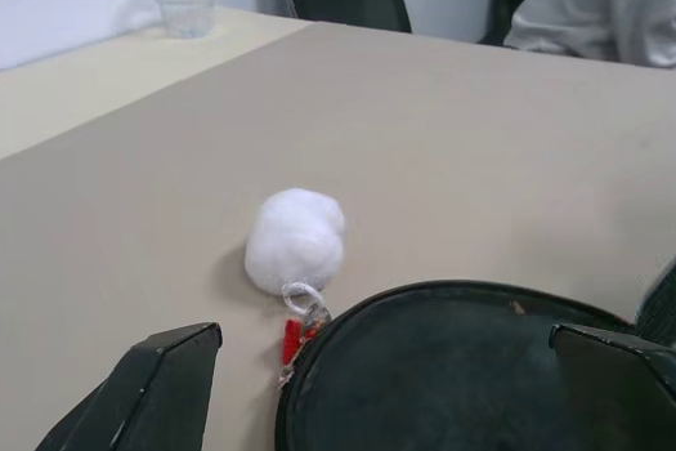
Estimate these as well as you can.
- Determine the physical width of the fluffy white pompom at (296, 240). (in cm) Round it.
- 5 cm
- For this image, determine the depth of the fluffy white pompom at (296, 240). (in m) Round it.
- 0.26 m
